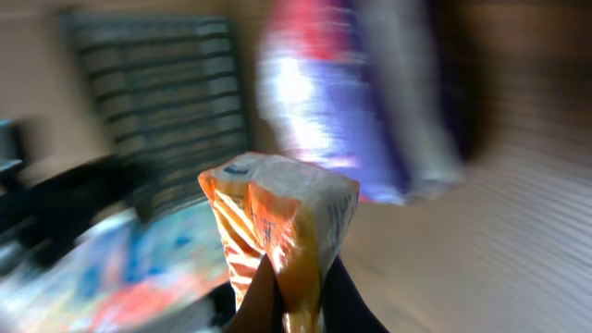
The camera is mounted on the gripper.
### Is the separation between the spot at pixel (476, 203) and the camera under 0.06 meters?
No

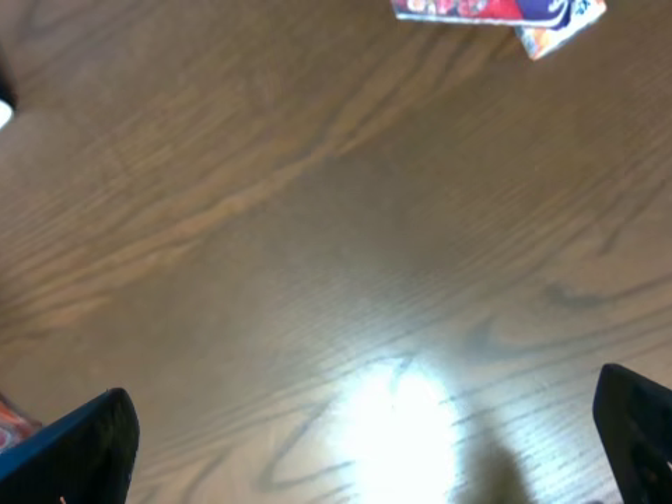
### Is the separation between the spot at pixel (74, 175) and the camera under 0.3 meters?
No

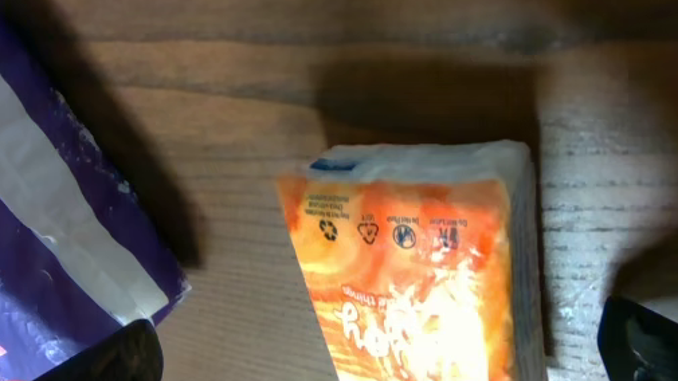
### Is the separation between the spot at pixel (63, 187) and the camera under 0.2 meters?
Yes

